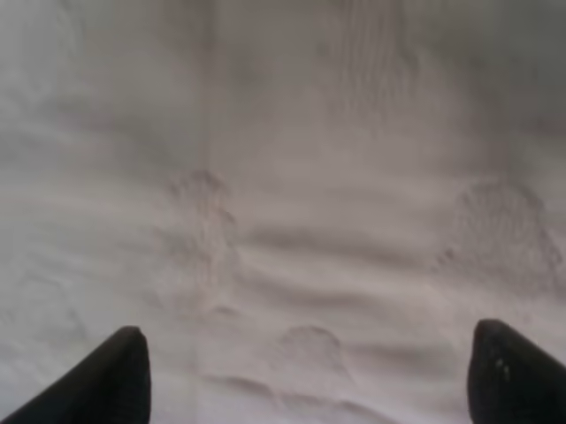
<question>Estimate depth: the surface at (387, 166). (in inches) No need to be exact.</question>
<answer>~6 inches</answer>
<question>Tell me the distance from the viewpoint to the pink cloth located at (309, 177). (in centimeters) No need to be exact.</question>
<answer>~15 centimeters</answer>
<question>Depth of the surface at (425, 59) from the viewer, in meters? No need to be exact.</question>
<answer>~0.14 meters</answer>
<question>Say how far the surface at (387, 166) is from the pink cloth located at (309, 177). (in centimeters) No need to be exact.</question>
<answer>~2 centimeters</answer>
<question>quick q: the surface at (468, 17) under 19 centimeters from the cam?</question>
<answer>Yes</answer>
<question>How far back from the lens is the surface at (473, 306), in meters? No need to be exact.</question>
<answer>~0.16 meters</answer>
